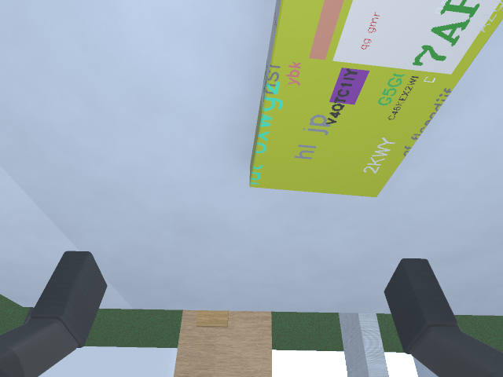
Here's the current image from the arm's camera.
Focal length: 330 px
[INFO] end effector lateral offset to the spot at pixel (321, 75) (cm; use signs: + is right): 3
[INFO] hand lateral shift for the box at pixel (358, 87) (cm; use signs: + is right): 5
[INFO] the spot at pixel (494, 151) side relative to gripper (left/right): right
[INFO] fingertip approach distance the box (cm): 9
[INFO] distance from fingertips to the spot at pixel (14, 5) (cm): 17
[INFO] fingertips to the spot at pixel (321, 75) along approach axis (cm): 9
